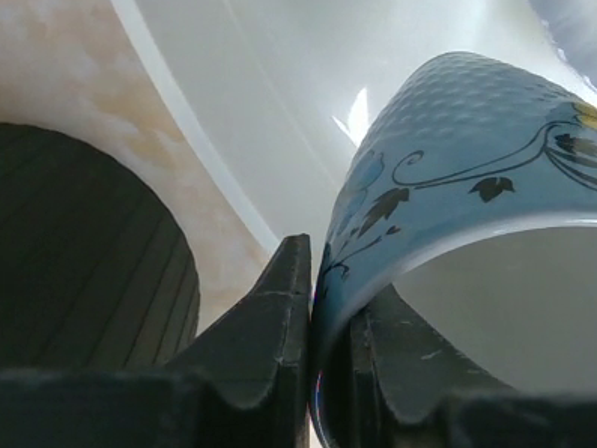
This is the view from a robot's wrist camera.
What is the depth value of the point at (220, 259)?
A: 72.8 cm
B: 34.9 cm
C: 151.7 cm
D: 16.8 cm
B
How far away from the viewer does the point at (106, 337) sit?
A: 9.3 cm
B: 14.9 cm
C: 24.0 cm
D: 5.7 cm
C
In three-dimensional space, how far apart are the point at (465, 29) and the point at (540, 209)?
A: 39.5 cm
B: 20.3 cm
B
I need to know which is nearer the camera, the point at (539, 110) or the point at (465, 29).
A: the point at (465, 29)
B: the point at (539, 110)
B
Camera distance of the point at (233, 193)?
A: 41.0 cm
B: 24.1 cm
B
